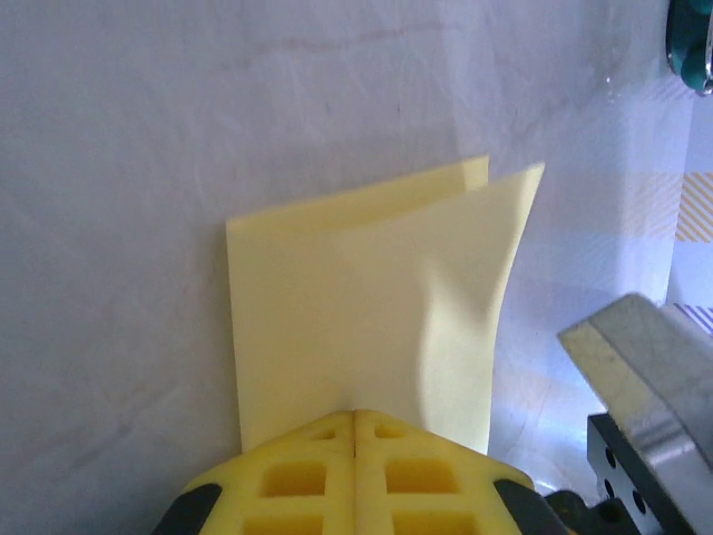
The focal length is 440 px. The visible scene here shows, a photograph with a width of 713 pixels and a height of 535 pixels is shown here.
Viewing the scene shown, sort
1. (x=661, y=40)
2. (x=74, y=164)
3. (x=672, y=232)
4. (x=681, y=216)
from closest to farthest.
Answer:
(x=74, y=164), (x=661, y=40), (x=672, y=232), (x=681, y=216)

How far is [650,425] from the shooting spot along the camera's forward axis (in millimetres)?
82

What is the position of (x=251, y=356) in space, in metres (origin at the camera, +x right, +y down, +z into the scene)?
(-0.017, 0.015, 0.074)

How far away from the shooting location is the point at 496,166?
13.2 centimetres

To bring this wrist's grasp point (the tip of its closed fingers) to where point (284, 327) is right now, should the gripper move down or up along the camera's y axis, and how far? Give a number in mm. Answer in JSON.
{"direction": "up", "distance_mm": 25}

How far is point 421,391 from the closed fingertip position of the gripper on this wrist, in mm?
30

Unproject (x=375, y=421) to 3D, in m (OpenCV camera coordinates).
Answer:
(0.005, 0.029, 0.084)

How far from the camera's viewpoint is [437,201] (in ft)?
0.36

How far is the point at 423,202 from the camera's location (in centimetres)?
10.5

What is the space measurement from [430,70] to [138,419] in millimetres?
92

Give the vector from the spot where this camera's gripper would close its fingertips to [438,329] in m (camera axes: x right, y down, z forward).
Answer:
(0.023, -0.019, 0.025)

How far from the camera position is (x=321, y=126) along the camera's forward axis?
79mm

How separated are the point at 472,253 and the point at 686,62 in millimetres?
294

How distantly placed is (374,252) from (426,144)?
0.101ft

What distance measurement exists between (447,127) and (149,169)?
0.08 meters

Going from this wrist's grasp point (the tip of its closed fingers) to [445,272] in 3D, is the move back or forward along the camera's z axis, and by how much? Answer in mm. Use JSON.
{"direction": "forward", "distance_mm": 23}

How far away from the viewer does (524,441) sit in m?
0.19

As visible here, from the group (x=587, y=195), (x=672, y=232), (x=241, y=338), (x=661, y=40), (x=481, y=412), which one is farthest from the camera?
(x=672, y=232)

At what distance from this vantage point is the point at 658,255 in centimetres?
41.7

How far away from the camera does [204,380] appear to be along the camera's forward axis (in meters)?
0.07

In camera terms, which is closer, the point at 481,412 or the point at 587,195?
the point at 481,412

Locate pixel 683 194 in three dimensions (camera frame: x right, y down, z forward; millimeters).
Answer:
(424, -95, 551)

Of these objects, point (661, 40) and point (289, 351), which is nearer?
point (289, 351)

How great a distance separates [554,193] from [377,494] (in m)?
0.15

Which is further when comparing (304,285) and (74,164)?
(304,285)

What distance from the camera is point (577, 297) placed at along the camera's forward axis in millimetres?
223

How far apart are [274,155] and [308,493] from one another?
0.06 metres
